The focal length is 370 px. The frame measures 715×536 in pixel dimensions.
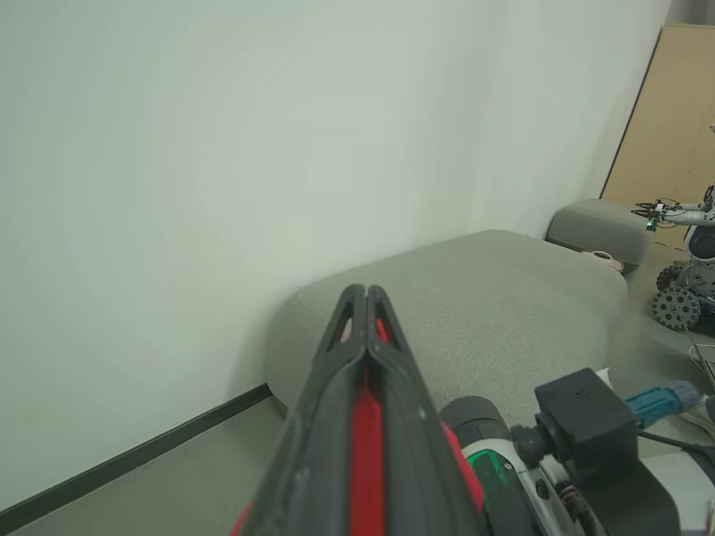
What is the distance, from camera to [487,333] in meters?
0.653

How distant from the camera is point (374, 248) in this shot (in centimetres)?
97.8

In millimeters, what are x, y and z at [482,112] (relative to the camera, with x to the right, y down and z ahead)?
(388, -481, 1121)

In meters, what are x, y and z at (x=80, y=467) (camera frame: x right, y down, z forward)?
(-0.479, 0.343, 0.584)

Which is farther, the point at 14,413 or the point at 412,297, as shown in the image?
the point at 412,297

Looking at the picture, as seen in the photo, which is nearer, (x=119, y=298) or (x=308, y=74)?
(x=119, y=298)

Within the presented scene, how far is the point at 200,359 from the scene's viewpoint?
2.286 feet

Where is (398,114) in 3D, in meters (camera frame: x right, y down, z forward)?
(0.097, -0.357, 0.845)

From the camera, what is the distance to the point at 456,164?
3.704ft

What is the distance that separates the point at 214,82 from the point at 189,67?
0.039 meters

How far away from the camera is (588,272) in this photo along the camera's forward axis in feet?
3.441

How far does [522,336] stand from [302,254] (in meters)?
0.473

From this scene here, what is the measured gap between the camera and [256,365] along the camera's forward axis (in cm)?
81.5

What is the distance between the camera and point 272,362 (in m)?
0.723

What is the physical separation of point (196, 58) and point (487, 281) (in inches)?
28.66

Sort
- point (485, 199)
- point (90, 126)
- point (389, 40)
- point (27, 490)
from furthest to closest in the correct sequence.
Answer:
1. point (485, 199)
2. point (389, 40)
3. point (27, 490)
4. point (90, 126)

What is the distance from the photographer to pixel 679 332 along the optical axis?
59.88 inches

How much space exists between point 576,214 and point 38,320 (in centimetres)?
248.0

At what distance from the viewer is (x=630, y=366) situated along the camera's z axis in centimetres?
124.1

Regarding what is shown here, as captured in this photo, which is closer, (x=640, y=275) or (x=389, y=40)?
(x=389, y=40)

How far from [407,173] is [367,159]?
6.66 inches

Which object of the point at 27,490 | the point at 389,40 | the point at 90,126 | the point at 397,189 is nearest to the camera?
the point at 90,126

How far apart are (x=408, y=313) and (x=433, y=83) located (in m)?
0.594
